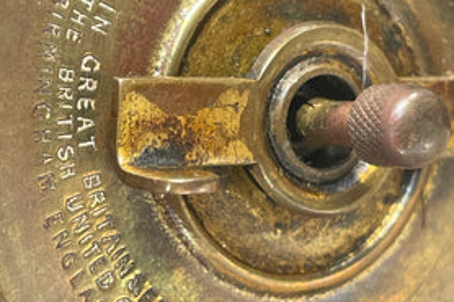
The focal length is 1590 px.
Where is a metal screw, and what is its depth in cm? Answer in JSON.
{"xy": [381, 124], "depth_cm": 11.3}
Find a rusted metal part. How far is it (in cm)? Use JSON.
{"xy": [361, 124], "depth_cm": 11.5}
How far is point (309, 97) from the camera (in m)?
0.126
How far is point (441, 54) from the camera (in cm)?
13.1
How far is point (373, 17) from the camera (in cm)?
12.8
